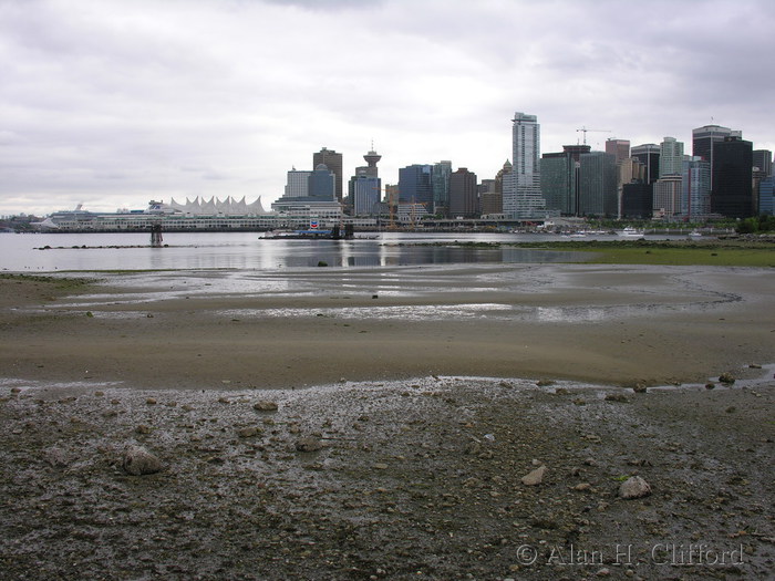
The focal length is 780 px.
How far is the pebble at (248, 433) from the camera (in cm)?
659.3
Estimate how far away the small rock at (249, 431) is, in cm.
659.3
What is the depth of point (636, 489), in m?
5.06
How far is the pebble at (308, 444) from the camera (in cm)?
622.0
